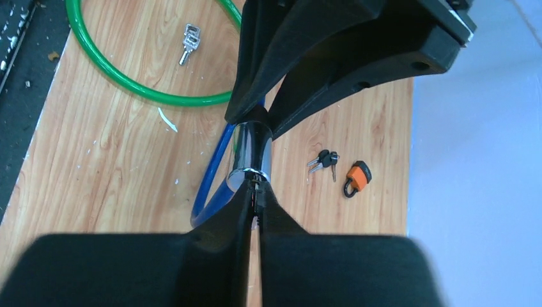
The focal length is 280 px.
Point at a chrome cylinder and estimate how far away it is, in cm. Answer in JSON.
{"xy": [249, 165], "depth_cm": 14.6}
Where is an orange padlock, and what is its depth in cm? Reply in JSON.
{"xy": [358, 176], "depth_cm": 51.3}
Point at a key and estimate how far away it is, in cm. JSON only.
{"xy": [324, 153], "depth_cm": 47.5}
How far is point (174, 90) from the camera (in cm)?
32.6
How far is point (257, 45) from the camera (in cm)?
15.5
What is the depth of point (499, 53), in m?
0.603
